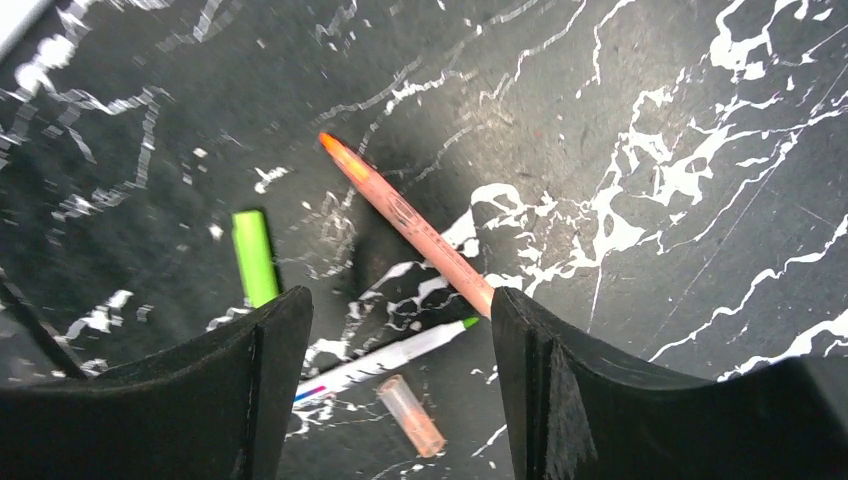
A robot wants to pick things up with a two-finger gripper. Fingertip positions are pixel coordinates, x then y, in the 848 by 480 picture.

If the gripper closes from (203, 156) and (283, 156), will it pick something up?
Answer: No

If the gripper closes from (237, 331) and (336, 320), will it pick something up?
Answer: No

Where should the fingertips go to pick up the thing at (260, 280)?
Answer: [[220, 256], [296, 251]]

